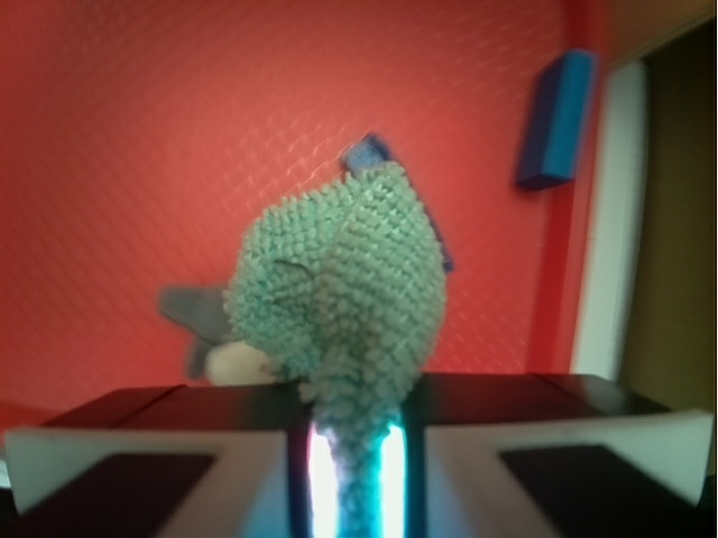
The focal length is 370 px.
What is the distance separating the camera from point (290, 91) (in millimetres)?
193

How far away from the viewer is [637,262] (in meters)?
0.215

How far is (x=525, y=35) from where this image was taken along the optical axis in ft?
0.661

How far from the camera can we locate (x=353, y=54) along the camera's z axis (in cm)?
19.4

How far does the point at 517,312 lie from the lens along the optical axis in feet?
0.700

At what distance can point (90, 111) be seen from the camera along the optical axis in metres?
0.183

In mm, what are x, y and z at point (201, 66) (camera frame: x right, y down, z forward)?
(-73, -109, 187)

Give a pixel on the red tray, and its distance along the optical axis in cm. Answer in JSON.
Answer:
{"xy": [136, 135], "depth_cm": 18.6}

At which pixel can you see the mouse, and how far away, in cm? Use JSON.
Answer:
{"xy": [201, 318], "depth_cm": 19.1}

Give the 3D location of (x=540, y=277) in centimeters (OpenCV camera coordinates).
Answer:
(11.7, 0.2, 21.3)

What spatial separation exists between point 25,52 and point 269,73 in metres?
0.135

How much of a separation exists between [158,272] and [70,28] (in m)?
0.141

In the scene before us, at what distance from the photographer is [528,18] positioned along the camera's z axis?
0.201 metres

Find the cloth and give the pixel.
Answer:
[341, 298]

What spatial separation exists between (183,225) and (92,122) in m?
0.072

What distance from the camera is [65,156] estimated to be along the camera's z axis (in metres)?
0.183

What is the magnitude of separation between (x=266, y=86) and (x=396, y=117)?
0.071 meters
